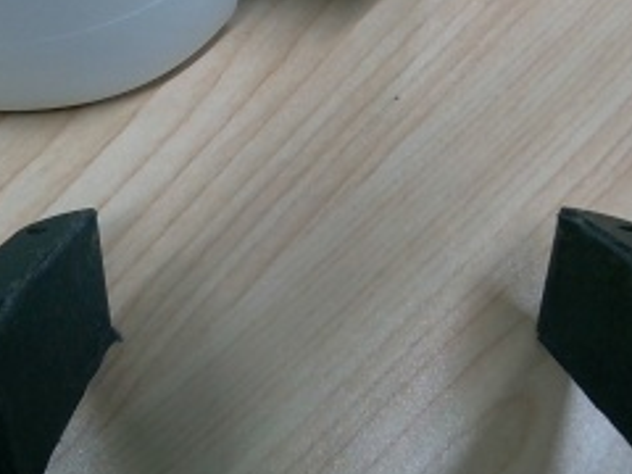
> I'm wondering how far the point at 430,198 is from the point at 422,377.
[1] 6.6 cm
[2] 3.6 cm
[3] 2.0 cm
2
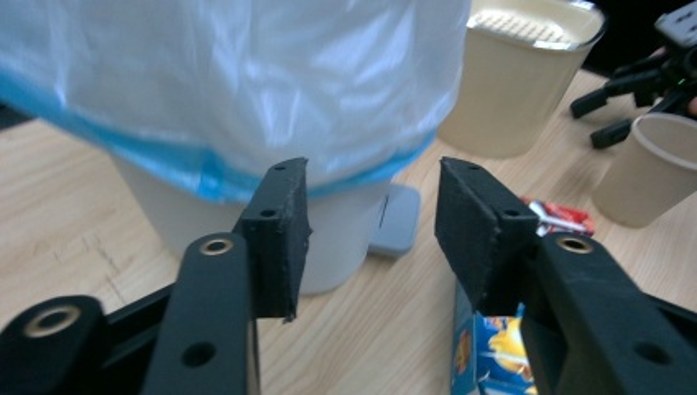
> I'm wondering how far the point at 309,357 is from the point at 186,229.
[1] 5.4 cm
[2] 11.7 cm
2
